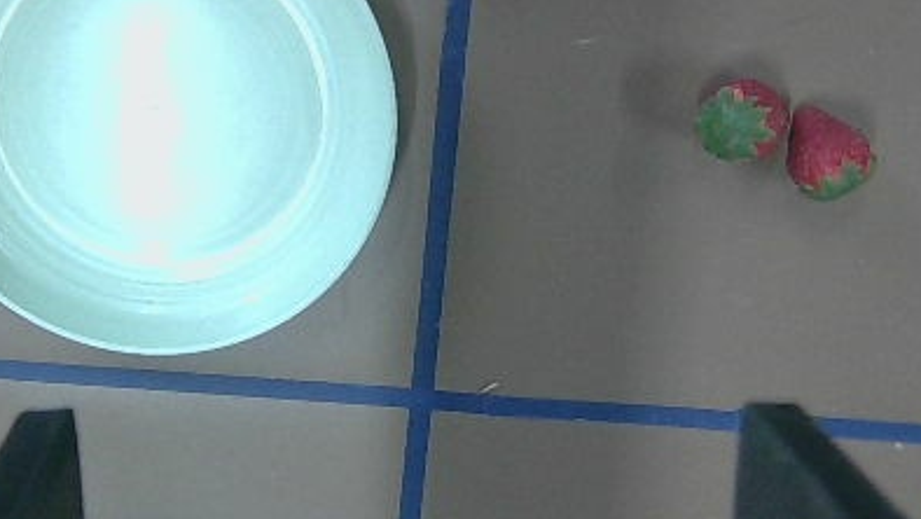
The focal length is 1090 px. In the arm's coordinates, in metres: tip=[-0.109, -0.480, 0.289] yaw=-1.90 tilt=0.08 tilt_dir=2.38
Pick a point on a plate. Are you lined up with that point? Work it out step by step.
Plate: at (146, 97)
Where the gripper would land: (396, 58)
Error right in the image ≈ -0.100 m
Error up in the image ≈ -0.013 m
Image right, in the arm's axes = (cos(yaw), sin(yaw)) = (cos(-1.90), sin(-1.90)) = (-0.323, -0.946)
Image up, in the arm's axes = (-sin(yaw), cos(yaw)) = (0.946, -0.323)
Move = error right × image right + error up × image up = -0.100 × (-0.323, -0.946) + (-0.013) × (0.946, -0.323) = (0.020, 0.099) m
Target = tip + move = (-0.109, -0.480) + (0.020, 0.099) = (-0.089, -0.381) m
Length of the move = √(0.020² + 0.099²) = 0.101 m
Lined up (within 0.02 m)? 0.101 ≥ 0.02, so no
